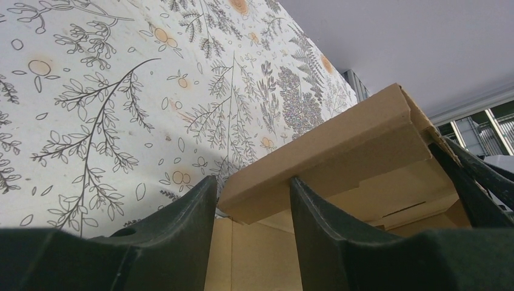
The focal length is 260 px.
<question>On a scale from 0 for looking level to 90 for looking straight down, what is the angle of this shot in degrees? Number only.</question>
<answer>37</answer>
